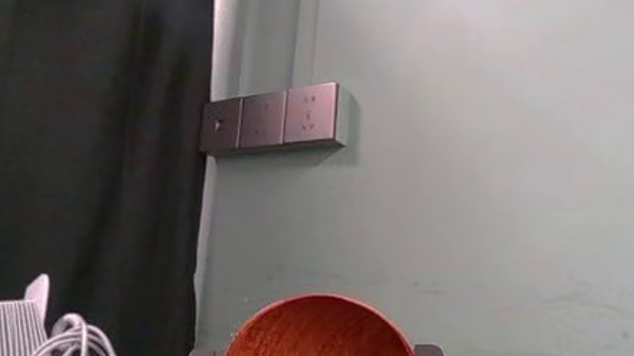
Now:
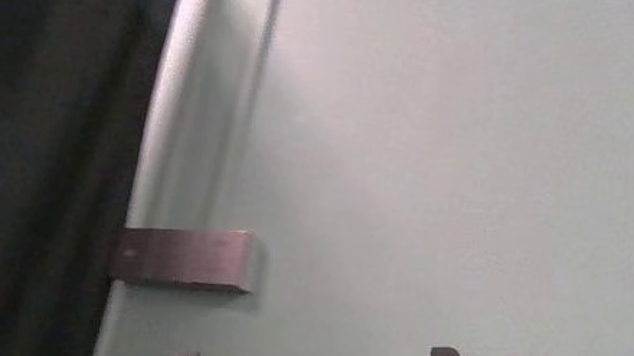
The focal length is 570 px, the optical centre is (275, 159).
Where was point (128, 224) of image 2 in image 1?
[213, 97]
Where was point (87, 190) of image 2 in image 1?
[165, 70]
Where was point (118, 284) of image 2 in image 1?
[210, 159]
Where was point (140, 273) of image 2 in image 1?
[232, 143]
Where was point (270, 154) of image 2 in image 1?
[348, 2]
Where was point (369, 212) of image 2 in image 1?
[466, 41]
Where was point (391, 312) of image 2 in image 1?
[502, 139]
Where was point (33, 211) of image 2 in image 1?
[117, 95]
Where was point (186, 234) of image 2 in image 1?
[272, 96]
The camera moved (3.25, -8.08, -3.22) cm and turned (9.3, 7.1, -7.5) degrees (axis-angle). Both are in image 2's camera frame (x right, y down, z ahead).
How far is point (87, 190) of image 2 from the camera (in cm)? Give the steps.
Same point in image 1: (165, 70)
Lens distortion: small
With the camera's turn undone = (165, 70) rotated by (-9.3, -7.1, 7.5) degrees = (99, 143)
Parallax in y = 143 − 190 = -47 px
Pixels from centre = 143 − 159 = -16 px
Depth = (focal length × move down − pixels from centre × move ahead) ÷ parallax = (570 × (-8.08) − (-16) × (-3.22)) ÷ (-47) = (-4605.6 − 51.52) ÷ (-47) = -4657.12 ÷ (-47) = 99.1 cm
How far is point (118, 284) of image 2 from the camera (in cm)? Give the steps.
Same point in image 1: (210, 159)
Lens distortion: small
With the camera's turn undone = (210, 159) rotated by (-9.3, -7.1, 7.5) degrees = (130, 240)
Parallax in y = 240 − 284 = -44 px
Pixels from centre = 240 − 159 = 81 px
Depth = (focal length × move down − pixels from centre × move ahead) ÷ parallax = (570 × (-8.08) − 81 × (-3.22)) ÷ (-44) = (-4605.6 − (-260.82)) ÷ (-44) = -4344.78 ÷ (-44) = 98.7 cm
